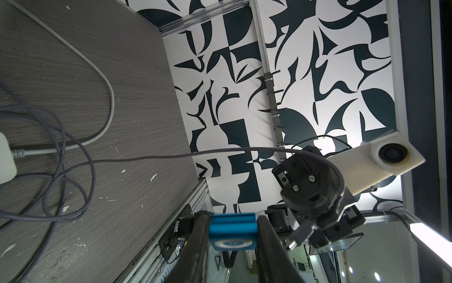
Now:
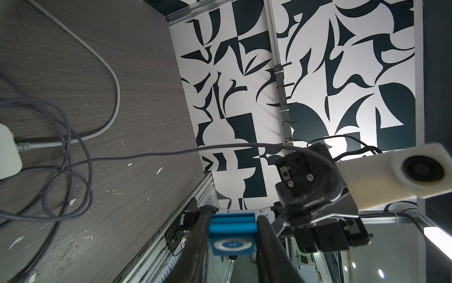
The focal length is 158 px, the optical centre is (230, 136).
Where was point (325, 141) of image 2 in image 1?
[314, 144]
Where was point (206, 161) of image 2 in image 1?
[200, 167]
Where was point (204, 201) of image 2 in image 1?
[198, 208]
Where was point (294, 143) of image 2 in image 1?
[285, 147]
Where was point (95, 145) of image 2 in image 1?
[90, 151]
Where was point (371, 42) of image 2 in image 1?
[351, 51]
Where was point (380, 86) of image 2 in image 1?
[362, 92]
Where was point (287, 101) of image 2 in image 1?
[278, 107]
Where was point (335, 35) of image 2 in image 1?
[319, 45]
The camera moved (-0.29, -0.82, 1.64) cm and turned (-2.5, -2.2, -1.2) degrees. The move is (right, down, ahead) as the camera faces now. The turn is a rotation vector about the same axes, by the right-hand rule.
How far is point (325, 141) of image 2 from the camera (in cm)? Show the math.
In image 1: (314, 144)
Lens distortion: small
Corrected for the turn = (314, 144) rotated by (2.5, 2.2, 1.2) degrees = (322, 139)
Parallax in x = 322 - 325 = -3 px, too small to triangulate
Estimated depth: about 72.0 cm
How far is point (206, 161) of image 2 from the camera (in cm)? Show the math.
In image 1: (200, 167)
Lens distortion: small
Corrected for the turn = (200, 167) rotated by (2.5, 2.2, 1.2) degrees = (206, 159)
Parallax in y = 159 - 161 = -2 px, too small to triangulate
Estimated depth: about 90.2 cm
